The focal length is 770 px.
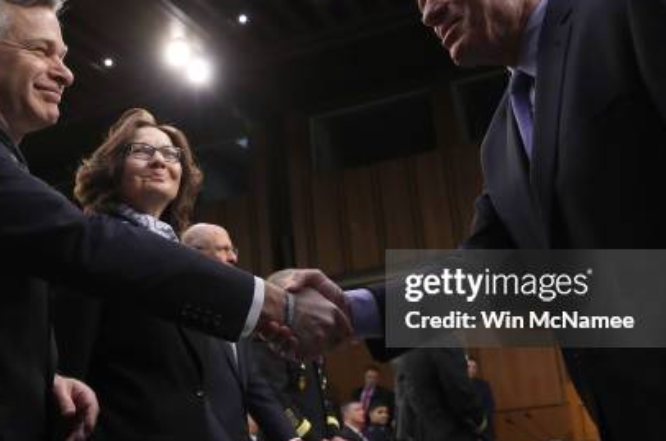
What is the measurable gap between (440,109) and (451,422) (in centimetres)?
507

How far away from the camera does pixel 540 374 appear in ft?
26.7

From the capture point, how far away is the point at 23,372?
1.13 meters

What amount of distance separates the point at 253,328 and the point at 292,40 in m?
6.67

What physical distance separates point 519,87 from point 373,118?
809 cm

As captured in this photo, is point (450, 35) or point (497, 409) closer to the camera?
point (450, 35)

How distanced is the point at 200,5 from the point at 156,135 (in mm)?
4890

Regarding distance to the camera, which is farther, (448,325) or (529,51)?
(448,325)

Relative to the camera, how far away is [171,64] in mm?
7138

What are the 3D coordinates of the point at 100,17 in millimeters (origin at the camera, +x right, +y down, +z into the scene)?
(-2061, -1805, 6651)

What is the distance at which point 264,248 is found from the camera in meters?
9.17

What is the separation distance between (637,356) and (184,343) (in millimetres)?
1072

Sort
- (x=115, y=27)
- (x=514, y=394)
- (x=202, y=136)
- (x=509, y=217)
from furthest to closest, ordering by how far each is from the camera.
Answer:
(x=202, y=136) > (x=514, y=394) > (x=115, y=27) > (x=509, y=217)

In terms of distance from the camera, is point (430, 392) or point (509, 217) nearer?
point (509, 217)

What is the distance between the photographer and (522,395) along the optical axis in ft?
26.8

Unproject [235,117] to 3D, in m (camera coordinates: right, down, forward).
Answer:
(-1.22, -1.29, 9.46)

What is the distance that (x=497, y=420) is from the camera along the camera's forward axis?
819cm

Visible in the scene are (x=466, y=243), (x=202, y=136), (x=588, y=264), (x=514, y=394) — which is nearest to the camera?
(x=588, y=264)

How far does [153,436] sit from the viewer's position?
5.37 feet

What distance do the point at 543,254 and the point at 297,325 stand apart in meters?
0.52

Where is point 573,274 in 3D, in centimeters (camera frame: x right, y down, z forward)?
(35, 8, 114)

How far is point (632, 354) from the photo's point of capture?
40.5 inches

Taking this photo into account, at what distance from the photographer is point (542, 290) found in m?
1.30
